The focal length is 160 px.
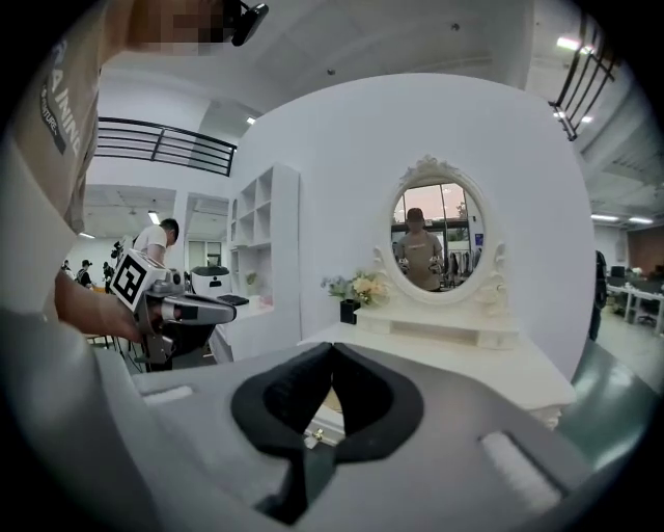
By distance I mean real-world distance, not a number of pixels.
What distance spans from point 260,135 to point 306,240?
2.024 metres

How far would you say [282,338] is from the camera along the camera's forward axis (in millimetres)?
1198

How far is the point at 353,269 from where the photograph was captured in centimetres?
96.3

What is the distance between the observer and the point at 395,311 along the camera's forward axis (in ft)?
2.419

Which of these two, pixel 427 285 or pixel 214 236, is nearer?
pixel 427 285

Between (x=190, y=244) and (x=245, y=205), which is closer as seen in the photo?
(x=245, y=205)

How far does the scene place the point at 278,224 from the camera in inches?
45.39

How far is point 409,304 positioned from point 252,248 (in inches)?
55.81

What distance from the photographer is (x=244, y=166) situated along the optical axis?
211.8 cm

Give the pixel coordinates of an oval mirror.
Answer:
(436, 234)

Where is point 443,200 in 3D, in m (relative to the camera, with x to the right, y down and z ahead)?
(0.560, -0.320, 0.658)

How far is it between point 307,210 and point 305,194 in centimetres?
14.6

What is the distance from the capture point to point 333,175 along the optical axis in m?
1.050

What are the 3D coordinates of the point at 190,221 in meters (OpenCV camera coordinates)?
(-3.592, -1.067, 3.114)

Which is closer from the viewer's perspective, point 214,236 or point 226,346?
point 226,346

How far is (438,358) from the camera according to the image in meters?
0.452

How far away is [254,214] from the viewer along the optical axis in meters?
1.271

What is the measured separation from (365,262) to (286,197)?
0.831 m
